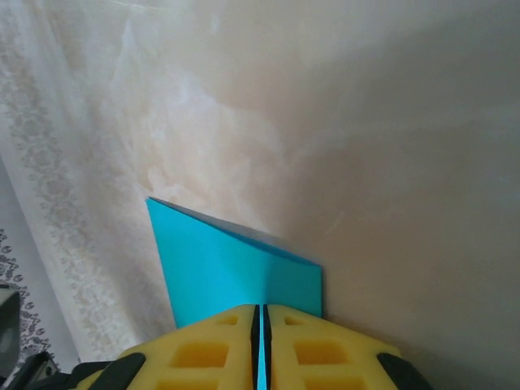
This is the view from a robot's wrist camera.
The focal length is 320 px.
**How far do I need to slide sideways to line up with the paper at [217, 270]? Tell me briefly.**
Around 1.6cm to the left.

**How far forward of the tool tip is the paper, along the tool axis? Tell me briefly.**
Around 2.5cm to go.

